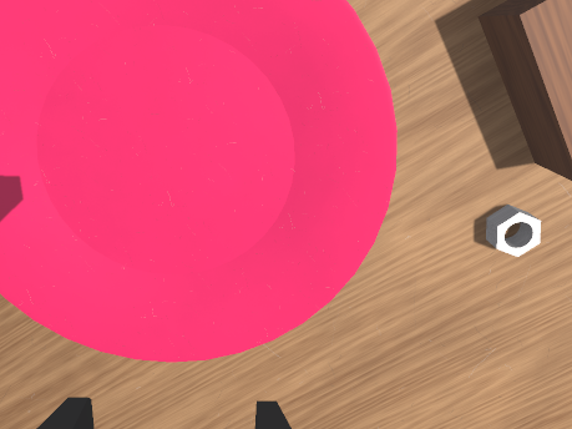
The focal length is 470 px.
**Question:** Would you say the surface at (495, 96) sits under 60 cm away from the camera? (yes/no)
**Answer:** yes

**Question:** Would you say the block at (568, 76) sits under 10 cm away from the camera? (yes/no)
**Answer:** no

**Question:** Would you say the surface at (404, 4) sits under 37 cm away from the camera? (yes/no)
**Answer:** yes

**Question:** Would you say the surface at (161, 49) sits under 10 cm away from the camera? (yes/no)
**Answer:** no

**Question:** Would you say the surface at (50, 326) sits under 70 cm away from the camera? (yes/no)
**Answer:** yes

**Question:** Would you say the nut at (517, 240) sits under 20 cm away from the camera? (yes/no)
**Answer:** no

